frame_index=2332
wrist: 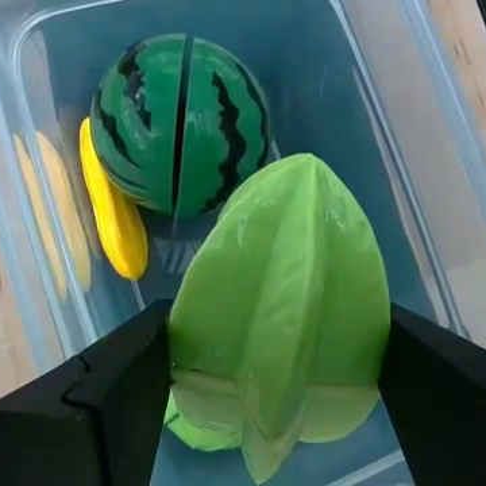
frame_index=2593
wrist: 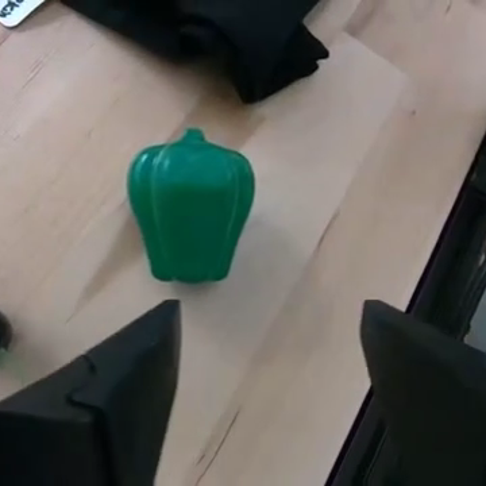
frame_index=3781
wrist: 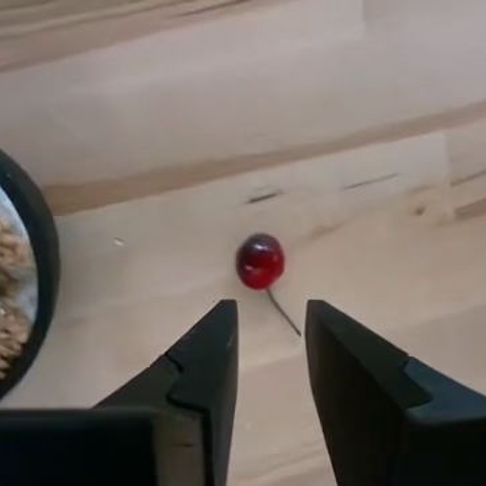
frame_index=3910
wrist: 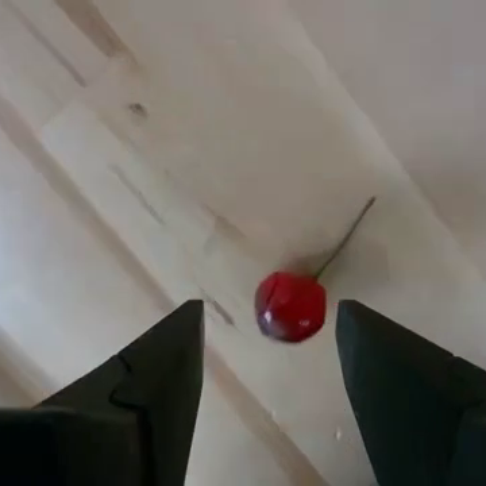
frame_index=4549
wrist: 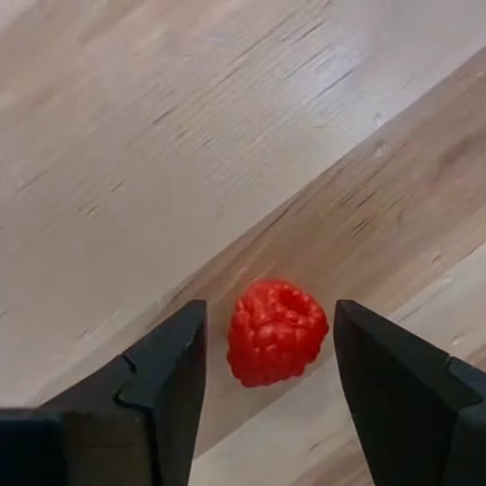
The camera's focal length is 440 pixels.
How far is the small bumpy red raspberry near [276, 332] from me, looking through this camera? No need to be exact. 10 cm
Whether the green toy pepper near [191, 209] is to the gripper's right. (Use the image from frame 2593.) no
